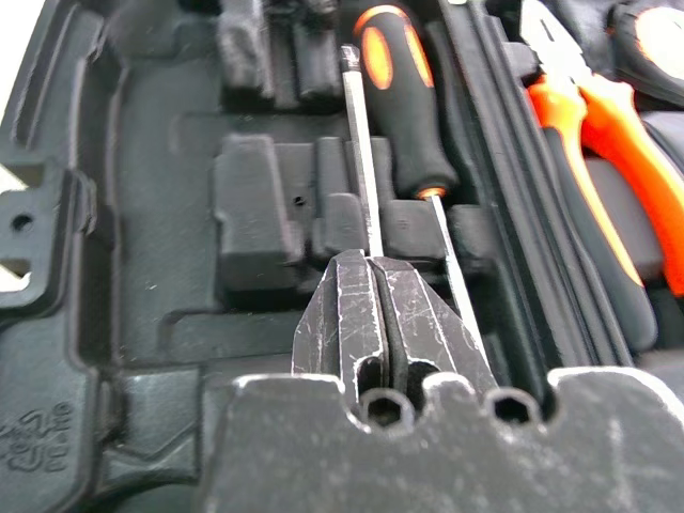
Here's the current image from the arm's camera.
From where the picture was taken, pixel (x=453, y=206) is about 13.4 cm away.
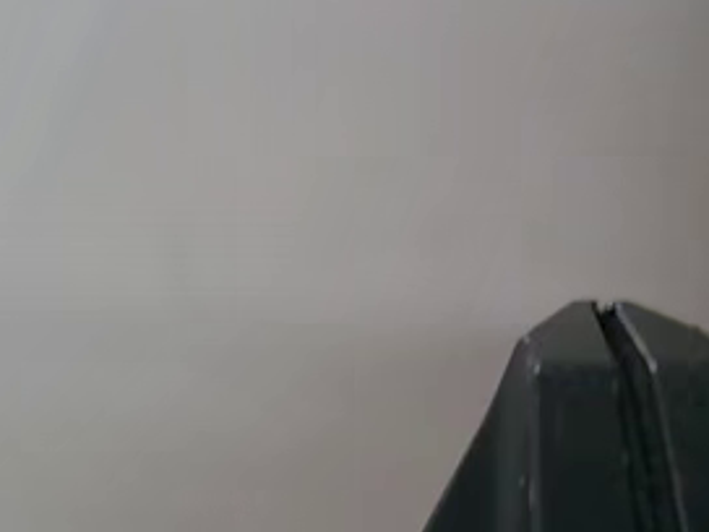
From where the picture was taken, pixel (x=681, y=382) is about 7.1 cm away.
